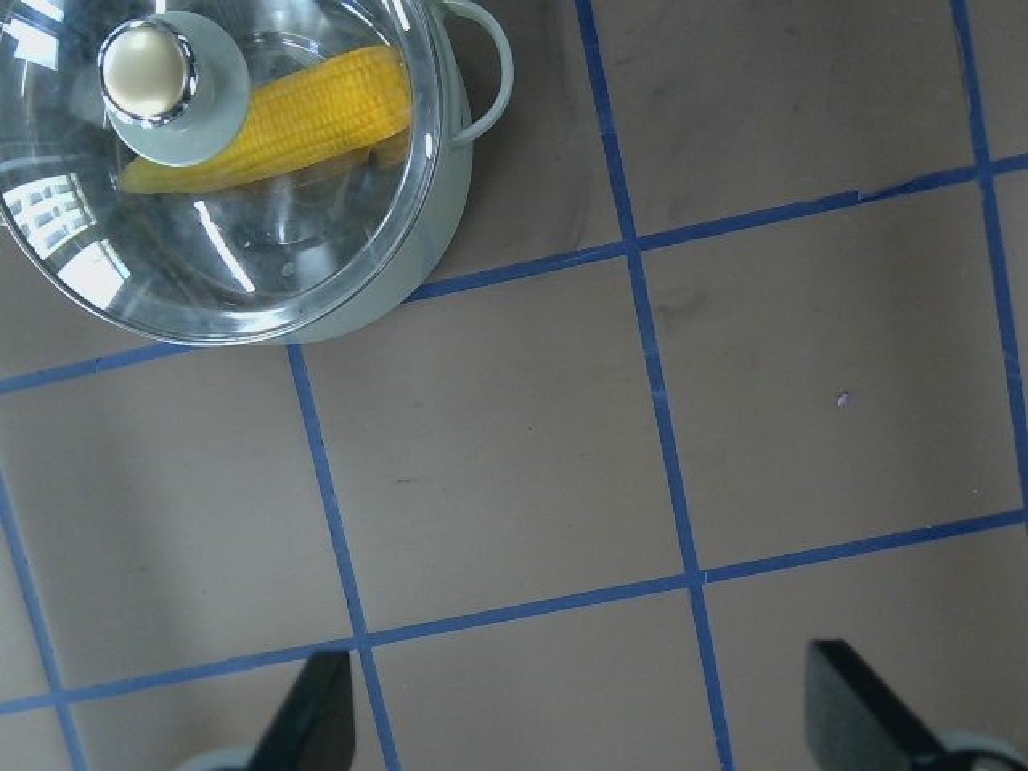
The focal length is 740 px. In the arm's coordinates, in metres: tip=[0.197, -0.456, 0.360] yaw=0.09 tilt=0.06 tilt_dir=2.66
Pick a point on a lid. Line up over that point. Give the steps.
Lid: pixel (113, 84)
Spot straight below the gripper: (563, 438)
Offset right in the picture ≈ -0.188 m
Offset up in the picture ≈ 0.181 m
Picture right, in the arm's axes = (cos(yaw), sin(yaw)) = (cos(0.09), sin(0.09)) = (0.996, 0.090)
Picture up, in the arm's axes = (-sin(yaw), cos(yaw)) = (-0.090, 0.996)
Move = offset right * picture right + offset up * picture up = -0.188 * (0.996, 0.090) + 0.181 * (-0.090, 0.996) = (-0.204, 0.163) m
New position = tip + move = (0.197, -0.456) + (-0.204, 0.163) = (-0.007, -0.293) m
Distance to move = sqrt((-0.204)^2 + 0.163^2) = 0.261 m
Already lined up (within 0.02 m)? 0.261 >= 0.02, so no
